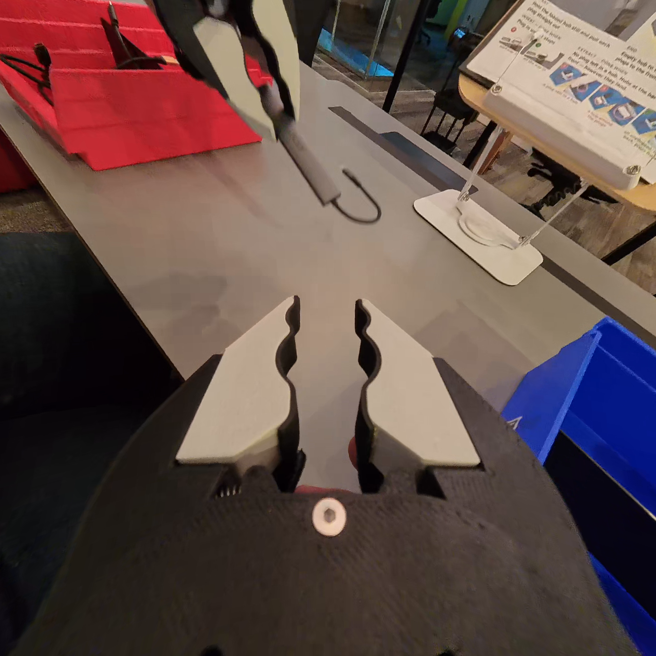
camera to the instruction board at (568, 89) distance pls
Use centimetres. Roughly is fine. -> 34 centimetres
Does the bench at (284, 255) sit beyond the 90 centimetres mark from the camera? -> no
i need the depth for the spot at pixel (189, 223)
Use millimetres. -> 336 millimetres
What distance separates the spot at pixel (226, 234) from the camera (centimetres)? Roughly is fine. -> 34 centimetres
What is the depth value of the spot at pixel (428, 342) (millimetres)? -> 330 millimetres
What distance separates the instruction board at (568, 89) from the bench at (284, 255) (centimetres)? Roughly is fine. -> 41 centimetres
